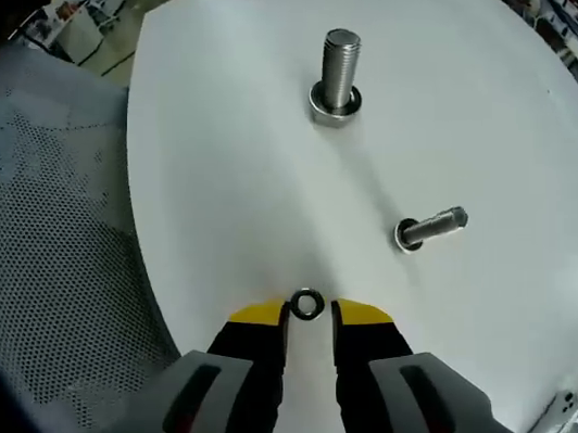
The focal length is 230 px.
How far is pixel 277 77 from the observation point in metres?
0.164

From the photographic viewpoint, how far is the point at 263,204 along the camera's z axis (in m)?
0.141

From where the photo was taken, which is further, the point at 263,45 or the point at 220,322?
the point at 263,45

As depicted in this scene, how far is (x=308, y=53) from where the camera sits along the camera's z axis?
0.555 ft

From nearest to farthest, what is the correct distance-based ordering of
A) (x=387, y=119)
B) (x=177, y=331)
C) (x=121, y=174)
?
(x=177, y=331) < (x=387, y=119) < (x=121, y=174)

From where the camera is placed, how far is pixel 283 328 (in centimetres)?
8.3

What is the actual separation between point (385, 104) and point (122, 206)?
0.238m

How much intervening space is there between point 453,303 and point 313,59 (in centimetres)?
22.4

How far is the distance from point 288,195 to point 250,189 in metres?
0.025

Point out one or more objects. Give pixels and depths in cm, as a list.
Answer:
- white table (240, 179): 14.6 cm
- thick stud (340, 73): 10.6 cm
- thin stud (434, 226): 8.8 cm
- washer (306, 305): 12.6 cm

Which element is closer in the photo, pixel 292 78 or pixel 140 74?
pixel 292 78

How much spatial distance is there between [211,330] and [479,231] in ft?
0.646

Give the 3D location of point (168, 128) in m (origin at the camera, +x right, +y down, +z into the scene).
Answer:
(-0.100, -0.070, 0.161)

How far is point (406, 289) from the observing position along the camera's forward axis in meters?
0.124

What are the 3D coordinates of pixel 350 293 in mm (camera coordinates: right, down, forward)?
(35, 46, 126)

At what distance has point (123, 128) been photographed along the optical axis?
0.579 ft

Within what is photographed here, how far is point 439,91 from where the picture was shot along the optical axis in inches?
6.01

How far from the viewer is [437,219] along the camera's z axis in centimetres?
8.5
